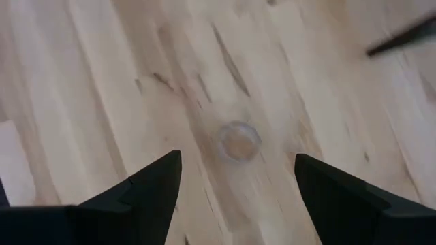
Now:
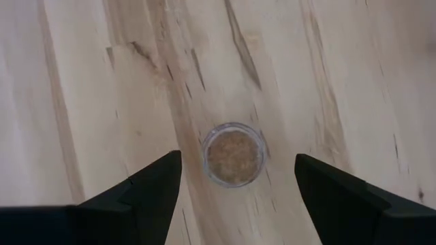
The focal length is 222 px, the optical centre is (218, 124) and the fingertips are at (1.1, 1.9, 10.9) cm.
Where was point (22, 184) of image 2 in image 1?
[80, 179]
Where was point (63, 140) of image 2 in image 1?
[111, 149]
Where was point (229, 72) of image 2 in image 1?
[226, 87]
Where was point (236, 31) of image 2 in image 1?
[227, 58]
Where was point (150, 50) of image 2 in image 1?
[167, 77]
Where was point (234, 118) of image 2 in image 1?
[234, 120]
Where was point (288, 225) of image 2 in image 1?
[280, 190]
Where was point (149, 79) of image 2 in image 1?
[169, 98]
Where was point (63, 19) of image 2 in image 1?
[100, 62]
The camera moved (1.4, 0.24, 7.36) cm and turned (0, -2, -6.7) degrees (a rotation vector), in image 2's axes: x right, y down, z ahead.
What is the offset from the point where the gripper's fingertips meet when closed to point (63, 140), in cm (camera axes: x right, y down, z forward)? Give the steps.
Same point in image 1: (111, 149)
Lens distortion: small
With the camera's turn undone = (111, 149) rotated by (0, 2, 6.7) degrees = (118, 137)
Disparity in x = 118 - 63 = 55 px
Pixels from centre = 118 - 218 = -100 px
Depth = (focal length * move right - pixels from centre * move ahead) / disparity = (222 * 1.4 - (-100) * 7.36) / 55 = (310.8 - (-736)) / 55 = 1046.8 / 55 = 19.0 cm
Right of the camera: about -13.4 cm
Down from the camera: about 1.4 cm
Offset = (right, down, depth) - fingertips = (-13.4, 1.4, 19.0) - (1.1, 1.9, 10.9) = (-14.5, -0.5, 8.1) cm
Between the fingers? no
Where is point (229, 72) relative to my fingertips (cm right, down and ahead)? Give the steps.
Same point in image 1: (226, 87)
Lens distortion: small
With the camera's turn undone = (226, 87) rotated by (0, 2, 6.7) degrees = (238, 89)
Disparity in y = 89 - 72 = 17 px
Pixels from centre = 89 - 124 = -35 px
Depth = (focal length * move down - pixels from centre * move ahead) / disparity = (222 * 0.24 - (-35) * 7.36) / 17 = (53.28 - (-257.6)) / 17 = 310.88 / 17 = 18.3 cm
Right of the camera = (x - centre x) * depth / focal length = (229 - 218) * 18.3 / 222 = 0.9 cm
Down from the camera = (y - centre y) * depth / focal length = (72 - 124) * 18.3 / 222 = -4.3 cm
Offset = (right, down, depth) - fingertips = (0.9, -4.3, 18.3) - (1.1, 1.9, 10.9) = (-0.2, -6.2, 7.4) cm
Between the fingers? no
